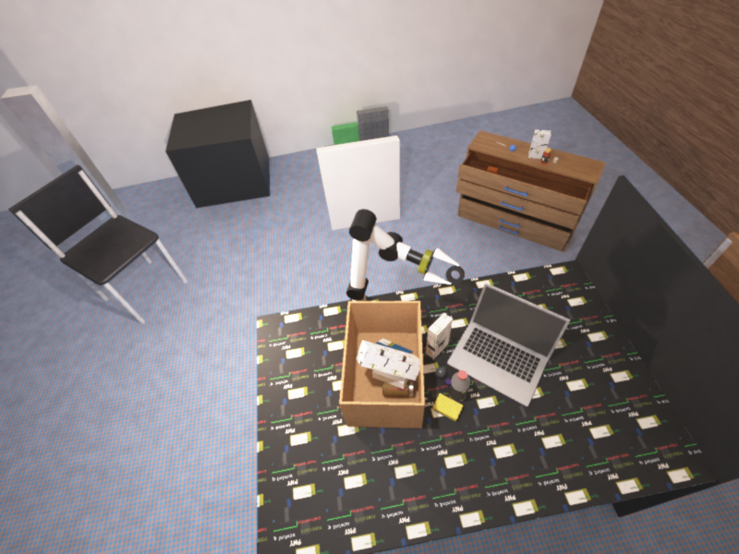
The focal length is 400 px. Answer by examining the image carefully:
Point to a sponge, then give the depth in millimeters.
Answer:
(447, 407), 1405 millimeters

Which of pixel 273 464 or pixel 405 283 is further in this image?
pixel 405 283

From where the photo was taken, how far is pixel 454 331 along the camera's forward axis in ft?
5.306

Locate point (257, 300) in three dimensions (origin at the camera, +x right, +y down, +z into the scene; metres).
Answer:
(-0.750, 0.157, 2.705)

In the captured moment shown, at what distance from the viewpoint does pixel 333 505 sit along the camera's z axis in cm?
126.9

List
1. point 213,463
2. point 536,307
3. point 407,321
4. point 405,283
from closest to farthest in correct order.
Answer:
point 536,307
point 407,321
point 213,463
point 405,283

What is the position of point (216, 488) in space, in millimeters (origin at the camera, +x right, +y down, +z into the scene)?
(-760, 1054, 2012)

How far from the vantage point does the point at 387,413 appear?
4.236 feet

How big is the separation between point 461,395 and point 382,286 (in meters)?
1.377

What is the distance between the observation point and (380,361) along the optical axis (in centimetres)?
132.6

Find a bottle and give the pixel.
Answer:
(459, 386)

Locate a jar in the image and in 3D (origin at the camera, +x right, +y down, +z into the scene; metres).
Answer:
[398,391], at (0.103, 0.402, 1.425)

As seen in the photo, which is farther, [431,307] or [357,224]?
[431,307]

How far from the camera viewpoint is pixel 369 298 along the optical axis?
5.717 ft

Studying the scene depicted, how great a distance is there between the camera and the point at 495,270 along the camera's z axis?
2.728m

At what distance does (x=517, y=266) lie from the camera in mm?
2740

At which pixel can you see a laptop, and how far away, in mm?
(508, 343), 1556 mm

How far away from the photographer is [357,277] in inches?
59.18

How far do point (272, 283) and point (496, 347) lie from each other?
1711 millimetres

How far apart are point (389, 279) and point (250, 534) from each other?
1615 mm

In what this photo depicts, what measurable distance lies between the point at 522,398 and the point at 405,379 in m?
0.421
